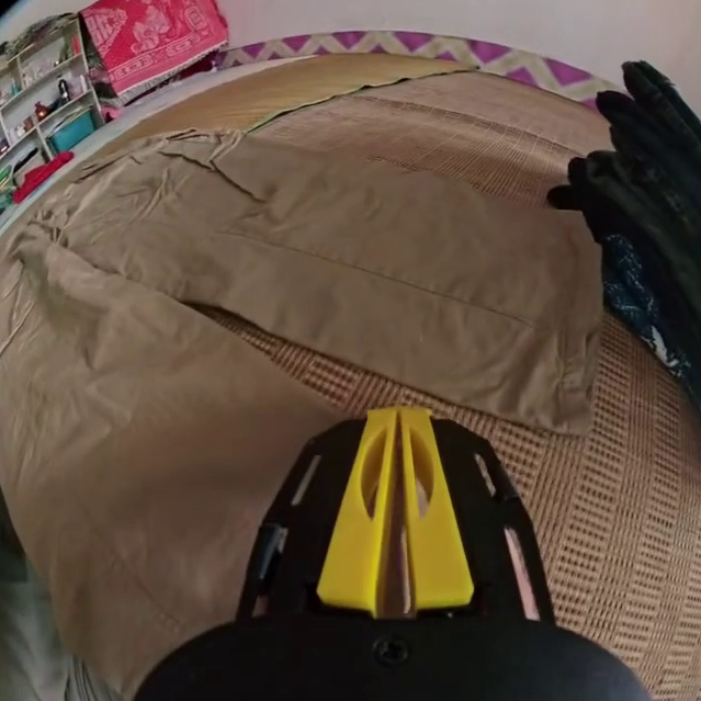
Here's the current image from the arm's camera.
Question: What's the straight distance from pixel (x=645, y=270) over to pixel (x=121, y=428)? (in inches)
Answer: Best guess: 24.6 in.

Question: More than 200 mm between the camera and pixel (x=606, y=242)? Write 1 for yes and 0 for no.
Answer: 1

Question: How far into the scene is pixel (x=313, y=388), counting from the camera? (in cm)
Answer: It's about 28.3 cm away.

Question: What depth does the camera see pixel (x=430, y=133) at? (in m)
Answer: Around 0.608 m.

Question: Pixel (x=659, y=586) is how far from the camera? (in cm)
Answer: The depth is 13.8 cm.

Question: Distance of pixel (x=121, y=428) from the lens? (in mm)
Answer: The depth is 274 mm.

